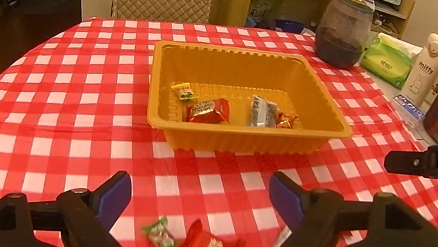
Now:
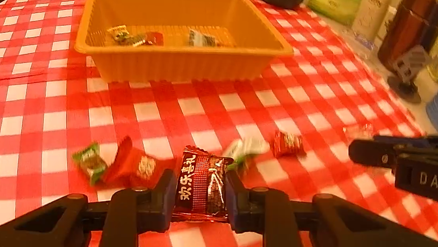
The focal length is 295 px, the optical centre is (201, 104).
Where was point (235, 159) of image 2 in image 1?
hidden
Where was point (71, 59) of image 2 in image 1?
[135, 117]
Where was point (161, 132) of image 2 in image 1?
[224, 207]
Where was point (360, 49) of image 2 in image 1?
[407, 117]
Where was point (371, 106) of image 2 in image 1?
[413, 182]
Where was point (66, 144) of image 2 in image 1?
[133, 213]
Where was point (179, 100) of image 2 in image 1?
[242, 174]
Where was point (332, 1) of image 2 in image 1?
[385, 62]
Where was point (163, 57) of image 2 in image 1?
[232, 136]
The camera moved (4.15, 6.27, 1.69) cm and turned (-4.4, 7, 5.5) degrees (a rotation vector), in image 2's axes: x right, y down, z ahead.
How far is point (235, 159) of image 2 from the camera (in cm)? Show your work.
Same point in image 1: hidden, so can't triangulate
Depth ~ 27.6 cm
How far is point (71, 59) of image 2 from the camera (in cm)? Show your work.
Same point in image 1: (135, 117)
Lens distortion: too large to triangulate
Depth ~ 39.1 cm
